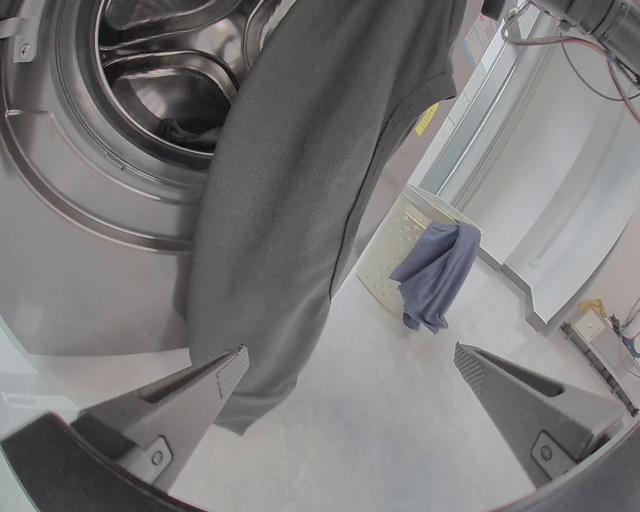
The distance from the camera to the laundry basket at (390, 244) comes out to 63.6 cm.
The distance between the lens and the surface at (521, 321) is 110.7 cm.
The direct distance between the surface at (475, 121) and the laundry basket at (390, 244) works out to 171.5 cm.
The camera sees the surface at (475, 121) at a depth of 137.0 cm.
